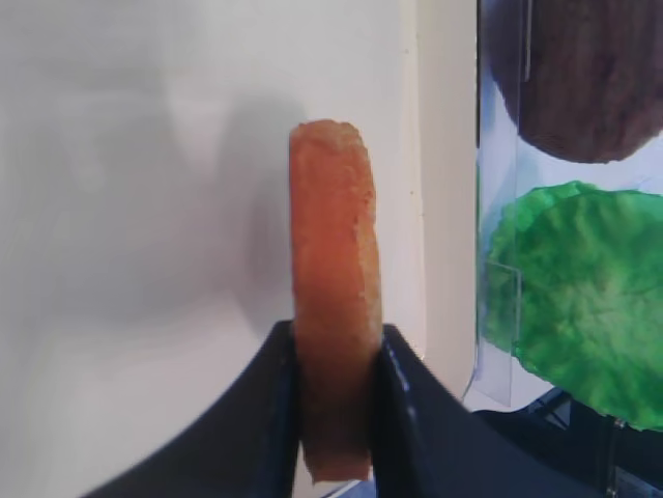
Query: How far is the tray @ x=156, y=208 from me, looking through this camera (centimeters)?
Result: approx. 16.5 cm
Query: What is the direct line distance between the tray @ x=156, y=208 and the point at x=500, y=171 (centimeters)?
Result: approx. 16.0 cm
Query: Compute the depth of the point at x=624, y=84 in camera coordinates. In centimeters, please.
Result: approx. 17.0 cm
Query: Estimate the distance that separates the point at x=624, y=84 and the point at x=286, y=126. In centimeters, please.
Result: approx. 11.4 cm
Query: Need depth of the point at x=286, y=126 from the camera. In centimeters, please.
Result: approx. 18.2 cm
